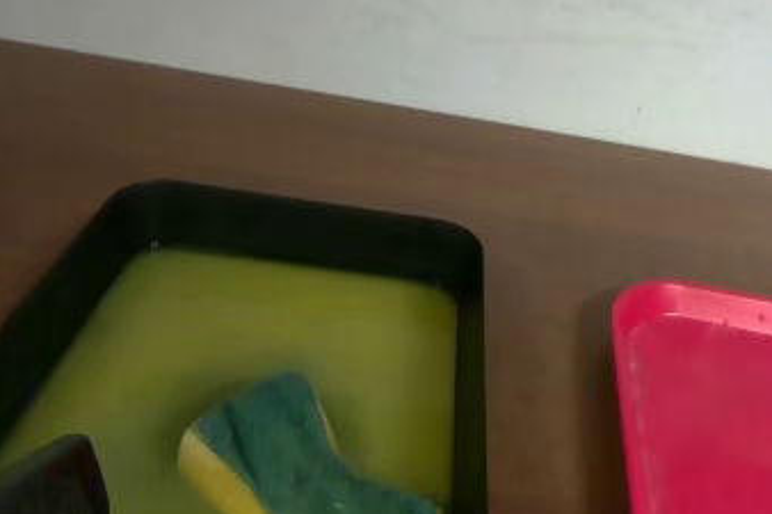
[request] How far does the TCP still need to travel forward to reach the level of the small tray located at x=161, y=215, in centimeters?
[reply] 27.3 cm
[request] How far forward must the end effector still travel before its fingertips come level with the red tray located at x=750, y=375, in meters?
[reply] 0.240 m
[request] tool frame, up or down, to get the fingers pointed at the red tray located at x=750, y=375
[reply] Down
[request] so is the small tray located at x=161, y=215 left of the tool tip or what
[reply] Yes
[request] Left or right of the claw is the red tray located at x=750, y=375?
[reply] Right
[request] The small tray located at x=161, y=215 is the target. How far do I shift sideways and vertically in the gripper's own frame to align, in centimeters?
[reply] Left by 16.3 cm, then down by 10.0 cm
